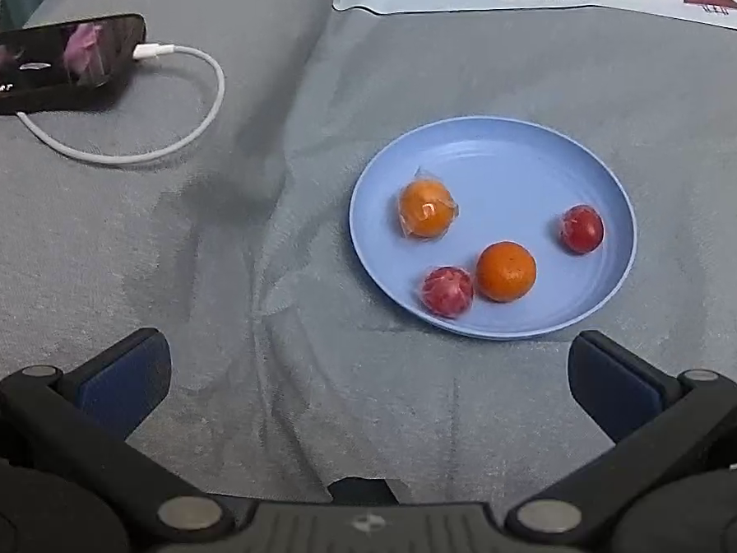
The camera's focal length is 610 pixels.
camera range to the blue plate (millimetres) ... 454
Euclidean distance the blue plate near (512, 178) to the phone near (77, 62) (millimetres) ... 312
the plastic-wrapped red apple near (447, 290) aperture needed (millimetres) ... 33
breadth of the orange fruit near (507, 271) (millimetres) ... 38
